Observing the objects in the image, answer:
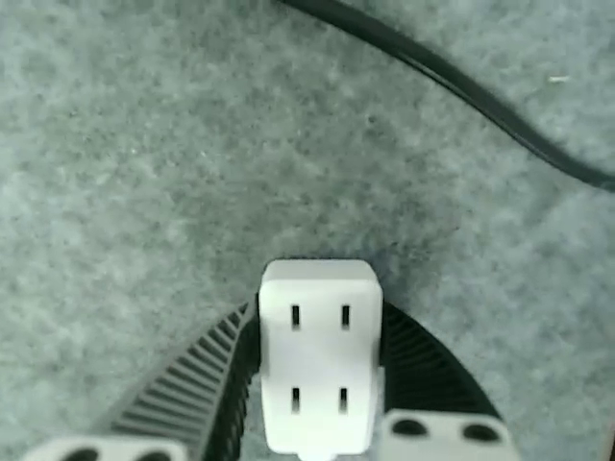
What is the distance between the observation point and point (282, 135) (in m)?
0.098

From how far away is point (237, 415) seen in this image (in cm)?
9.2

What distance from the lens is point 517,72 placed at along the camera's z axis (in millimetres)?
95

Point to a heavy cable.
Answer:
(462, 86)

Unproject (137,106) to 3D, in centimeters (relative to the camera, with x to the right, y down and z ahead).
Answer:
(-3.5, -2.7, 9.7)

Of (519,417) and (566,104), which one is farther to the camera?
(519,417)

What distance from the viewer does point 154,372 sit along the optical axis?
3.46 inches

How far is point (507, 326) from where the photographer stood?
0.119 meters

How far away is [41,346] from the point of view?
11.9cm

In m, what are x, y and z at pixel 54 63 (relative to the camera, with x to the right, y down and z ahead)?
(-0.052, -0.035, 0.093)

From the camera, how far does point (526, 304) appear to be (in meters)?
0.116

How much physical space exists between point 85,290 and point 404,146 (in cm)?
8.7

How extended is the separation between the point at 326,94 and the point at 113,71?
46mm

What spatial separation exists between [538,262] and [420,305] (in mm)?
31

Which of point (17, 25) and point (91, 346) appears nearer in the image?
point (17, 25)

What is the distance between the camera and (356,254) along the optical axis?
0.109 metres

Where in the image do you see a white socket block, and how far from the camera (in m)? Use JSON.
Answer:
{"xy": [318, 365], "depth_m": 0.104}

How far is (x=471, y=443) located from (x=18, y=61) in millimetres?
114
